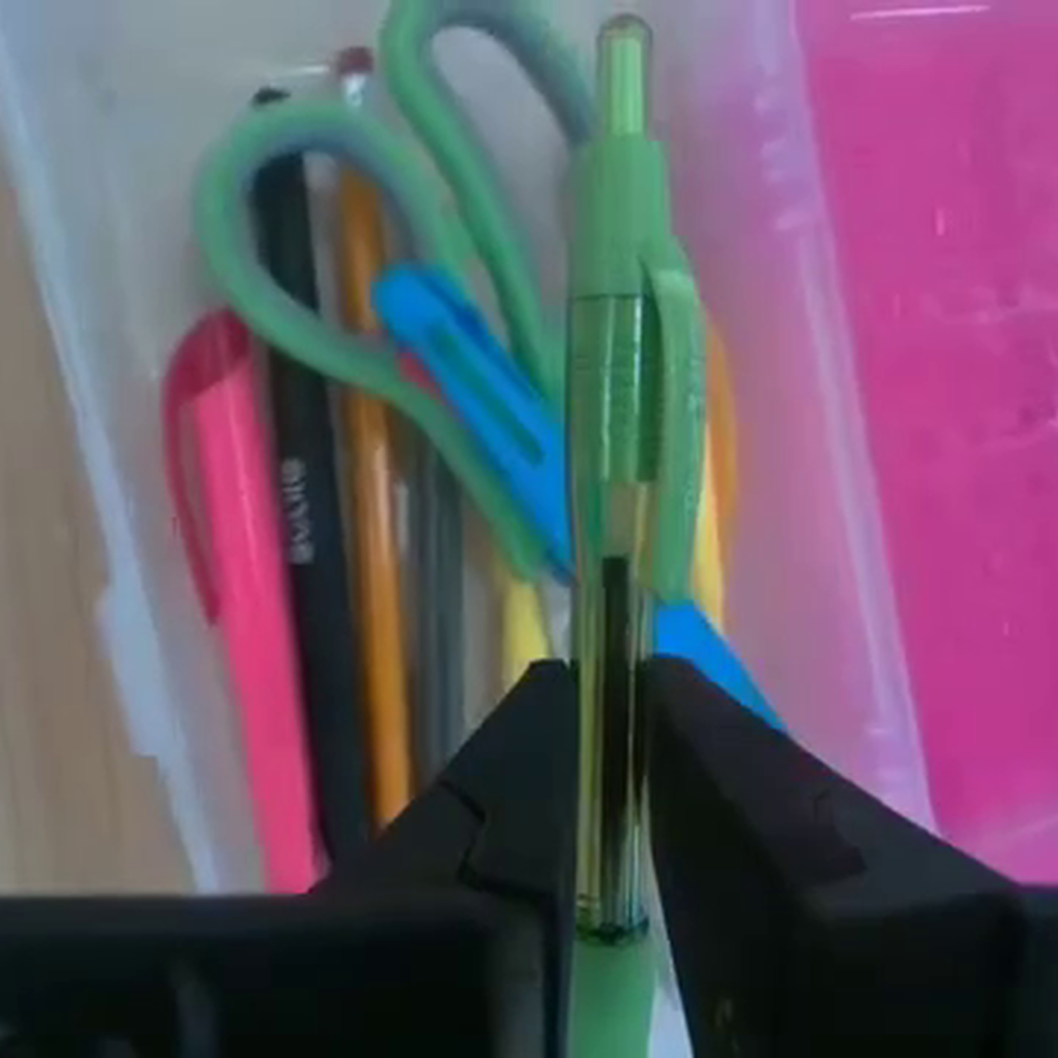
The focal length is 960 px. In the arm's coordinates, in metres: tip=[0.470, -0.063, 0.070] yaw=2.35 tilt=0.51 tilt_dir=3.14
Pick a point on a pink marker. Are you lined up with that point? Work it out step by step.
Pink marker: pixel (239, 615)
Spot straight below the gripper: (428, 639)
Offset right in the image ≈ -0.033 m
Offset up in the image ≈ 0.006 m
Image right, in the arm's axes = (cos(yaw), sin(yaw)) = (cos(2.35), sin(2.35)) = (-0.703, 0.711)
Image up, in the arm's axes = (-sin(yaw), cos(yaw)) = (-0.711, -0.703)
Move = offset right × image right + offset up × image up = -0.033 × (-0.703, 0.711) + 0.006 × (-0.711, -0.703) = (0.019, -0.028) m
Goal = tip + move = (0.470, -0.063) + (0.019, -0.028) = (0.489, -0.091) m
Length of the move = √(0.019² + (-0.028)²) = 0.034 m
Lined up (within 0.02 m)? 0.034 ≥ 0.02, so no
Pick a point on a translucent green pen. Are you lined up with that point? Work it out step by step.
Translucent green pen: pixel (612, 442)
Spot straight below the gripper: (428, 639)
Offset right in the image ≈ -0.005 m (as if seen from straight overhead; perspective puts the point's pixel right of the landing spot)
Offset up in the image ≈ 0.029 m
Image right, in the arm's axes = (cos(yaw), sin(yaw)) = (cos(2.35), sin(2.35)) = (-0.703, 0.711)
Image up, in the arm's axes = (-sin(yaw), cos(yaw)) = (-0.711, -0.703)
Move = offset right × image right + offset up × image up = -0.005 × (-0.703, 0.711) + 0.029 × (-0.711, -0.703) = (-0.017, -0.024) m
Goal = tip + move = (0.470, -0.063) + (-0.017, -0.024) = (0.453, -0.087) m
Length of the move = √((-0.017)² + (-0.024)²) = 0.029 m
Lined up (within 0.02 m)? 0.029 ≥ 0.02, so no
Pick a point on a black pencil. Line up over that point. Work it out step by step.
Black pencil: pixel (310, 468)
Spot straight below the gripper: (428, 639)
Offset right in the image ≈ -0.021 m
Offset up in the image ≈ 0.030 m
Image right, in the arm's axes = (cos(yaw), sin(yaw)) = (cos(2.35), sin(2.35)) = (-0.703, 0.711)
Image up, in the arm's axes = (-sin(yaw), cos(yaw)) = (-0.711, -0.703)
Move = offset right × image right + offset up × image up = -0.021 × (-0.703, 0.711) + 0.030 × (-0.711, -0.703) = (-0.007, -0.036) m
Goal = tip + move = (0.470, -0.063) + (-0.007, -0.036) = (0.463, -0.099) m
Length of the move = √((-0.007)² + (-0.036)²) = 0.037 m
Lined up before moving (within 0.02 m)? 0.037 ≥ 0.02, so no
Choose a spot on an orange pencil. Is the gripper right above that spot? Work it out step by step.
Orange pencil: pixel (371, 504)
Spot straight below the gripper: (428, 639)
Offset right in the image ≈ -0.011 m
Offset up in the image ≈ 0.025 m
Image right, in the arm's axes = (cos(yaw), sin(yaw)) = (cos(2.35), sin(2.35)) = (-0.703, 0.711)
Image up, in the arm's axes = (-sin(yaw), cos(yaw)) = (-0.711, -0.703)
Move = offset right × image right + offset up × image up = -0.011 × (-0.703, 0.711) + 0.025 × (-0.711, -0.703) = (-0.010, -0.025) m
Goal = tip + move = (0.470, -0.063) + (-0.010, -0.025) = (0.460, -0.088) m
Length of the move = √((-0.010)² + (-0.025)²) = 0.027 m
Lined up (within 0.02 m)? 0.027 ≥ 0.02, so no
